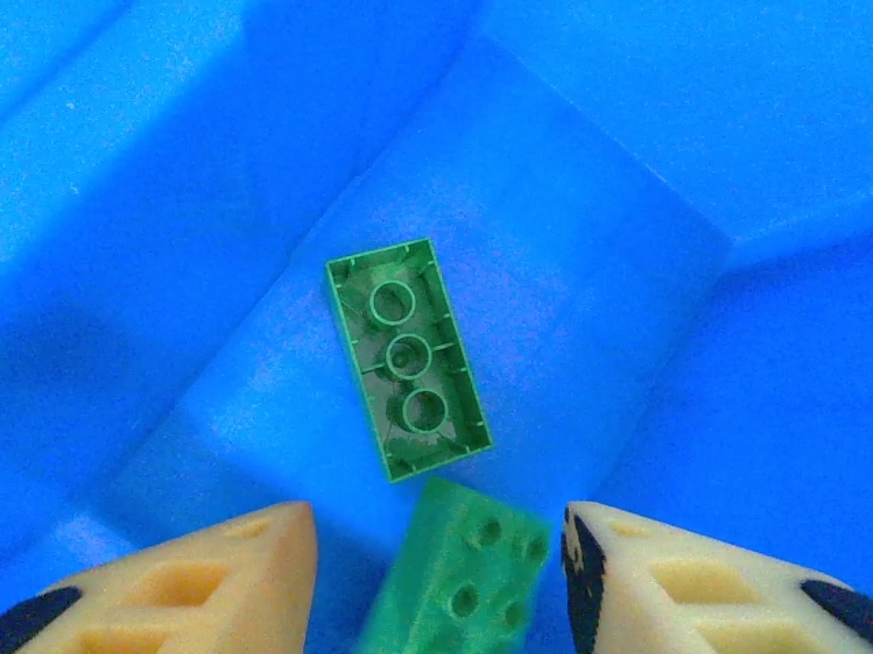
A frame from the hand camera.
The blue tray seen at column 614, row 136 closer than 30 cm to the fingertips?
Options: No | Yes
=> Yes
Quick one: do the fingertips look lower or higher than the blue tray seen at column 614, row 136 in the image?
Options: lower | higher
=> lower
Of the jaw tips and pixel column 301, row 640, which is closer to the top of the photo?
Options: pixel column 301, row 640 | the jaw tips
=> the jaw tips
